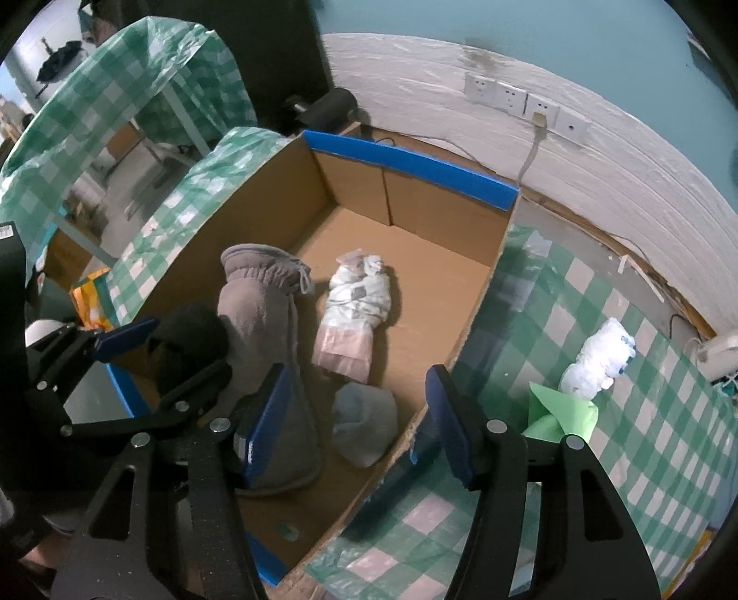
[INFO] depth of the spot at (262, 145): 417 mm
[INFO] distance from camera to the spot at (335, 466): 217 mm
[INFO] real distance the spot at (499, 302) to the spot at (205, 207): 443 mm
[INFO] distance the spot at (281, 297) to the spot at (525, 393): 230 mm
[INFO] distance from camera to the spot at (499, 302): 243 mm
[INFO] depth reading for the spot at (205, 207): 405 mm
